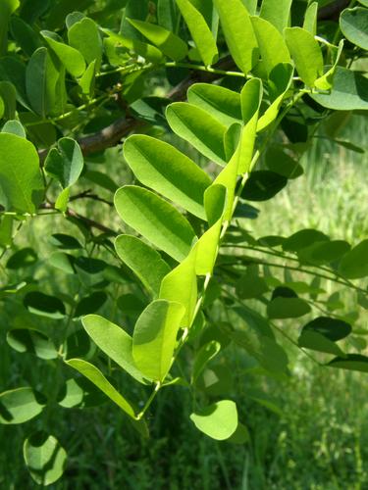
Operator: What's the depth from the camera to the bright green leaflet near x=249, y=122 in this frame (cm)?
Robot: ~55.4 centimetres
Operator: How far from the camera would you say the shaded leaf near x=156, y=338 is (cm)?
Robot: ~51.1 centimetres
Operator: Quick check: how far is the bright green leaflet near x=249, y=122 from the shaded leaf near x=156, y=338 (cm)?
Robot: ~10.2 centimetres
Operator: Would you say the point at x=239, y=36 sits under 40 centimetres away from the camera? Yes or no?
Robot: No
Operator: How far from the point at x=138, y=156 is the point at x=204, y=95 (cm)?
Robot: ~5.6 centimetres
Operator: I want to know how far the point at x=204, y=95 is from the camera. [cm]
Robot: ~62.5 centimetres
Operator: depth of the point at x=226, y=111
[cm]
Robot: ~62.7 centimetres
